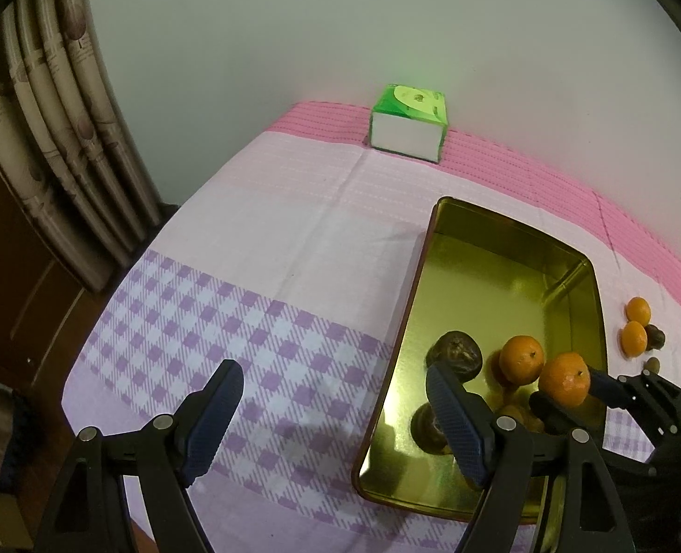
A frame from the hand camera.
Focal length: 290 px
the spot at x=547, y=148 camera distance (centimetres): 35
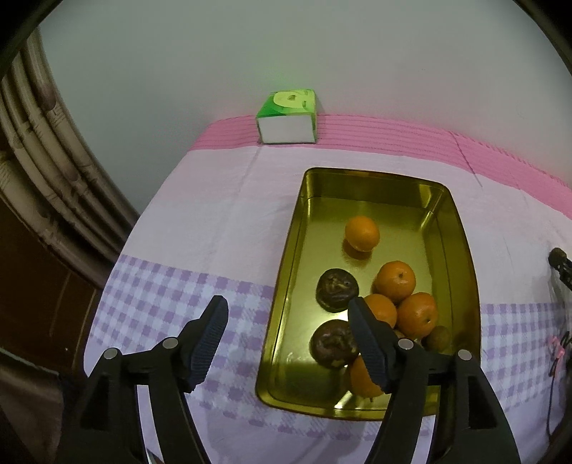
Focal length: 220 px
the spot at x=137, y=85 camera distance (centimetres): 37
